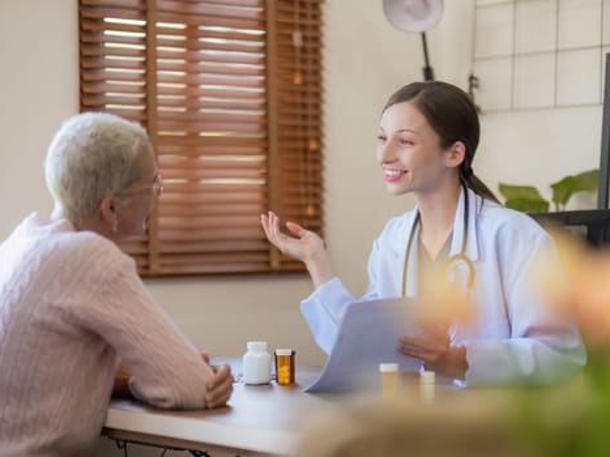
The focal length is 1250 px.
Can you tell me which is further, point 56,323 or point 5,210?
point 5,210

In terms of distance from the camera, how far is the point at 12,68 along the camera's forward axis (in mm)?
4112

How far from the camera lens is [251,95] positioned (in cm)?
477

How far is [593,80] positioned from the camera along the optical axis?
16.1 feet

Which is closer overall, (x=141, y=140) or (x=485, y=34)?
(x=141, y=140)

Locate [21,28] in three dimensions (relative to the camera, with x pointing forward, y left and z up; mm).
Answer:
(4132, 945, 669)

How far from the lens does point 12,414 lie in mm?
2217

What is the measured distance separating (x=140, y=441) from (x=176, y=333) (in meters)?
0.22

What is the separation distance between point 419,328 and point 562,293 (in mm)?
2052

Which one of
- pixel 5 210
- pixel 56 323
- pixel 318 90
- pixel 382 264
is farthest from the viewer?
pixel 318 90

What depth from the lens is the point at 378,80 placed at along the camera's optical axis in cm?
507

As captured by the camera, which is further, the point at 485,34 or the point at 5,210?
the point at 485,34

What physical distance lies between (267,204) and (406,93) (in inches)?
78.5

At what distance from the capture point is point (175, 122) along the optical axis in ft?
15.1

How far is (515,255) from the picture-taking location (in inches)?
104

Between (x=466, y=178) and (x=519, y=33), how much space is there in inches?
94.1

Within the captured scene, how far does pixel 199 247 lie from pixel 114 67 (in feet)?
2.41

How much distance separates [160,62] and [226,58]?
0.94 ft

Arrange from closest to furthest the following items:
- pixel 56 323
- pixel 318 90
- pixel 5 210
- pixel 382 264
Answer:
pixel 56 323, pixel 382 264, pixel 5 210, pixel 318 90

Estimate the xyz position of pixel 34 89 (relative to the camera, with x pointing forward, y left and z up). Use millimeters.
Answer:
(4164, 909, 468)

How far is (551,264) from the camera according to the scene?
0.42 m

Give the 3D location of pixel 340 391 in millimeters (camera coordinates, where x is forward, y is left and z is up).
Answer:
(2582, -73, -336)

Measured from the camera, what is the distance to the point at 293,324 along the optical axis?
15.9ft
